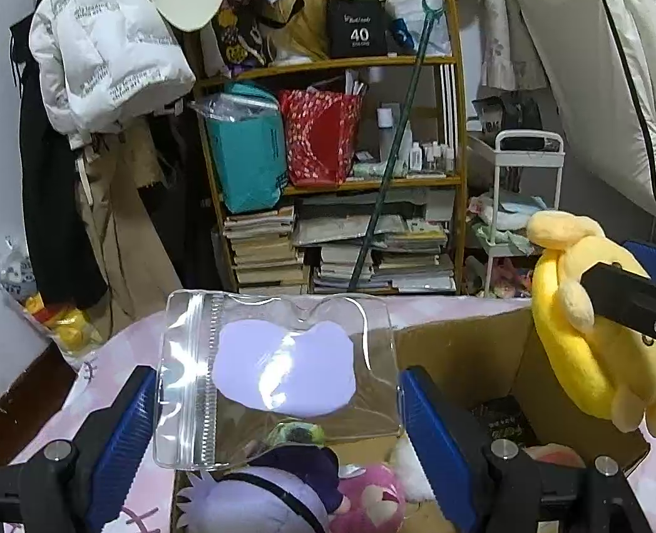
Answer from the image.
depth of the point at (407, 513)
0.231 m
How distant is the point at (196, 149) from the point at (519, 189)?
1.000 m
What's the depth to the point at (492, 36)?
0.939 m
From the camera's point of view, which is nearer: the point at (584, 456) or the point at (519, 189)?
the point at (584, 456)
How far off is the point at (47, 233) from whoever took this picture?
0.765 m
